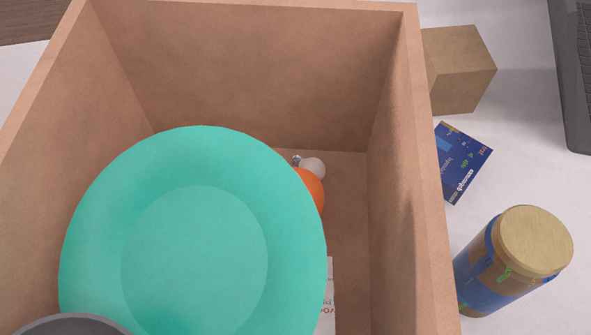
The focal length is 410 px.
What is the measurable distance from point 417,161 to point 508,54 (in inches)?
18.42

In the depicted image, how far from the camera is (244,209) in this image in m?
0.295

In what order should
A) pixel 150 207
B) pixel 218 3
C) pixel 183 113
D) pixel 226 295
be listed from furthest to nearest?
pixel 183 113 > pixel 218 3 > pixel 150 207 > pixel 226 295

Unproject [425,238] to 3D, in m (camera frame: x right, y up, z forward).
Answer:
(0.078, -0.043, 0.248)

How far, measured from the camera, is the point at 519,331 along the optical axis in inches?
16.70

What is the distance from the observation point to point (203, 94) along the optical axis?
0.461m

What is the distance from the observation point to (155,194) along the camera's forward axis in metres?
0.311

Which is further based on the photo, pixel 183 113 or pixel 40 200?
pixel 183 113

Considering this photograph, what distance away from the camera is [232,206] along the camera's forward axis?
297 millimetres

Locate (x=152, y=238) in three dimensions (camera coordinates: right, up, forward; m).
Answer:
(-0.106, -0.052, 0.305)

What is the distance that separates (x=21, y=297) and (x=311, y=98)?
0.316 meters

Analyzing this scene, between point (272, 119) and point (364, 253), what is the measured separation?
0.189 meters

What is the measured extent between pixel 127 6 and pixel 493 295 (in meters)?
0.412

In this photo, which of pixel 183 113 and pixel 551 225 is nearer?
pixel 551 225

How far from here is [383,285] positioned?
1.211 feet

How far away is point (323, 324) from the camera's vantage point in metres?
0.334

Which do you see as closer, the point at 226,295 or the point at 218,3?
the point at 226,295

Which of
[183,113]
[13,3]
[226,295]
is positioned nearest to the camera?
[226,295]

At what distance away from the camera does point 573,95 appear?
1.514ft

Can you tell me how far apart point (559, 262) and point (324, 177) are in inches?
10.63

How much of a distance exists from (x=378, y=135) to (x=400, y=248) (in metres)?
0.163

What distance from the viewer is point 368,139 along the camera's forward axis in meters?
0.512

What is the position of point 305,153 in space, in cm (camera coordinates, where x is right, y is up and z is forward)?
(1.3, 1.8, 53.6)
